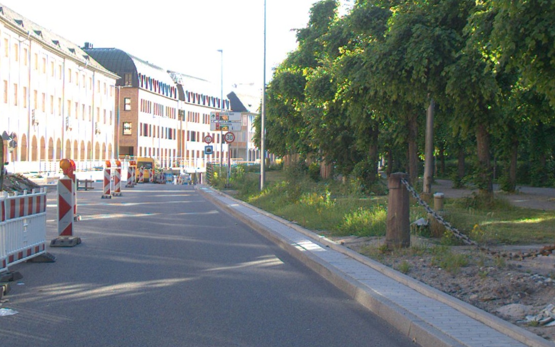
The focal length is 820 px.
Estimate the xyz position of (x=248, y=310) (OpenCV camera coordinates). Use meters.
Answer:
(-0.30, 1.35, 8.47)

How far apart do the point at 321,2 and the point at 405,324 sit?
150 ft

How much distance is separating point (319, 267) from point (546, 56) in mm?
8451

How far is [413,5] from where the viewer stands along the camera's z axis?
25.4m

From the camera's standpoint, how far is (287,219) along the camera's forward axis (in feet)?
59.8

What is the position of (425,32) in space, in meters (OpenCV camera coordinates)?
(4.05, -3.69, 22.67)

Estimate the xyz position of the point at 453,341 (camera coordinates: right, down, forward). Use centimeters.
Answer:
(137, 125, 651)

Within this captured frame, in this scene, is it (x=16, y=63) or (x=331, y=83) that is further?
(x=16, y=63)

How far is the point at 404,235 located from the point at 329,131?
33559mm

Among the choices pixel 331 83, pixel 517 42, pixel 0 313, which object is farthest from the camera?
pixel 331 83

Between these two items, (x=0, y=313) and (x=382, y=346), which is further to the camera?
(x=0, y=313)

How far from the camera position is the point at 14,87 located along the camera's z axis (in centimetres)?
7633

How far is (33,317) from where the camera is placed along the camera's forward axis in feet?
26.1

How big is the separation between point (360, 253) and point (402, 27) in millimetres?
12878

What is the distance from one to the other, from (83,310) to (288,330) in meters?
2.30

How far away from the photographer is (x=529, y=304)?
7.70 m

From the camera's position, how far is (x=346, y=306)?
8905 mm

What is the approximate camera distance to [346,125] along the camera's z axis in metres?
45.4

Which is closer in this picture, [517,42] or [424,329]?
[424,329]

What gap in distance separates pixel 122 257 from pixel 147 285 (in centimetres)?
308

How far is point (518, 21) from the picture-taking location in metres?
16.6

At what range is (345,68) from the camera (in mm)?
30787

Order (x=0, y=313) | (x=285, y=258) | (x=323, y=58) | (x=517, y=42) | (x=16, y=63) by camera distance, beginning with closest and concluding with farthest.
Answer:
(x=0, y=313) < (x=285, y=258) < (x=517, y=42) < (x=323, y=58) < (x=16, y=63)
